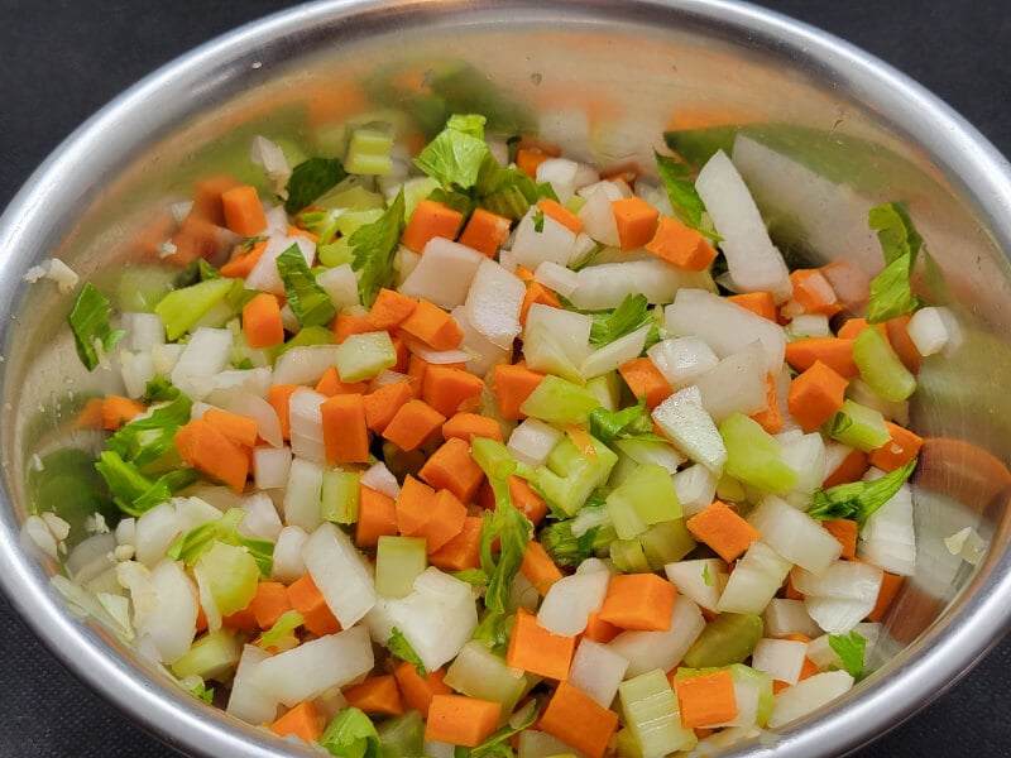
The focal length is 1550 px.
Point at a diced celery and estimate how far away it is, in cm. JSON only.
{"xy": [560, 402], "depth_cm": 34.0}
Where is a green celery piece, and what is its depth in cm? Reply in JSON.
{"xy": [92, 326], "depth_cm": 35.6}
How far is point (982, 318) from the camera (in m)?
0.341
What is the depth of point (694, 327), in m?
0.359
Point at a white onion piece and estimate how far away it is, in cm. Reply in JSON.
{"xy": [742, 230], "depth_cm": 37.5}
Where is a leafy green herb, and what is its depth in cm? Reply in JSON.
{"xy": [895, 263], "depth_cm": 36.0}
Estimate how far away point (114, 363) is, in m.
0.362
